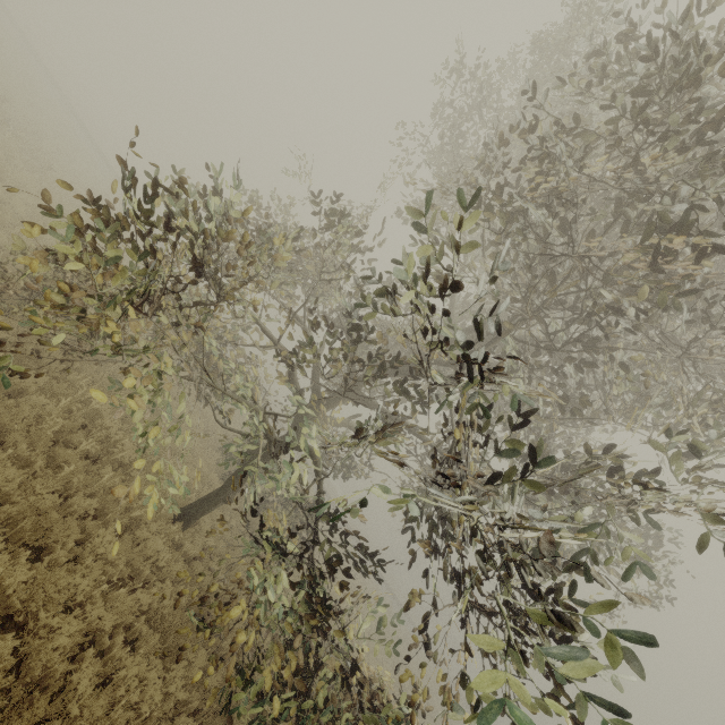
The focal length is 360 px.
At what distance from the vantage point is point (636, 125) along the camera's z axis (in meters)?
3.86

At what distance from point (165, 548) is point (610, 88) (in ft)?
36.9

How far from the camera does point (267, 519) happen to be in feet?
18.9

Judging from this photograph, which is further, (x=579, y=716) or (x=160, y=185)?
(x=160, y=185)

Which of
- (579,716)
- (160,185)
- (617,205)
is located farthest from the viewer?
(617,205)

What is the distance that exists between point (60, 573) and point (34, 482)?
1946mm

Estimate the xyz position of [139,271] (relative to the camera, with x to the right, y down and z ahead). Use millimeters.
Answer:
(-2780, -1139, 4527)

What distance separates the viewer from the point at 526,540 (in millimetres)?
4785

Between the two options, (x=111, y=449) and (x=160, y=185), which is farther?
(x=111, y=449)

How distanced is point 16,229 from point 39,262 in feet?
28.5

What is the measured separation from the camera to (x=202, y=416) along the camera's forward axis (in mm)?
16406

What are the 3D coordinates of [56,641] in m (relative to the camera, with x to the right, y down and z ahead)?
(-3.98, 3.62, 4.70)

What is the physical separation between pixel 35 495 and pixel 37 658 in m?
2.54

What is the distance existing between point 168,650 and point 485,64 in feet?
49.3

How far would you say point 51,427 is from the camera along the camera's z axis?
6793mm

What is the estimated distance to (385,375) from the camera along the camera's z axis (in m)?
6.49

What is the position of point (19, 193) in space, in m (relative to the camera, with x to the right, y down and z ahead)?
(-11.79, -5.83, 12.47)

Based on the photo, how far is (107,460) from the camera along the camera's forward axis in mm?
8164

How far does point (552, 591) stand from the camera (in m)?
3.25

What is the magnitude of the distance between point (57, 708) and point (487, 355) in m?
6.87

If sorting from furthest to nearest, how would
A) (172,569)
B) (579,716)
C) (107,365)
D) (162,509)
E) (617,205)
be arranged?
(107,365)
(162,509)
(172,569)
(617,205)
(579,716)

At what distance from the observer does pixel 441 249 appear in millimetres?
2775

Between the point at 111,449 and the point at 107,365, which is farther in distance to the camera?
the point at 107,365
